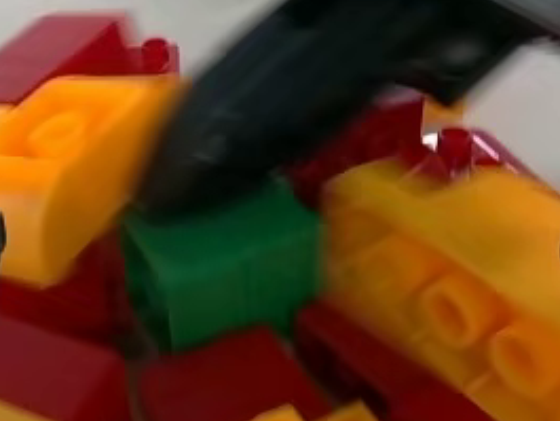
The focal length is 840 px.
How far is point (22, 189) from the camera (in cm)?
16.3
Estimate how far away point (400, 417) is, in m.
0.15
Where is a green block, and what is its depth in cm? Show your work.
Location: (229, 267)
Endpoints: (125, 278), (321, 250)
Span in pixels = √((321 - 125)² + (278 - 250)²) = 198 px
True span ≈ 4.2 cm
Distance from the camera = focal length · true span / span in pixels = 840 · 4.2 / 198 = 17.8 cm
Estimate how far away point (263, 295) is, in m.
0.17
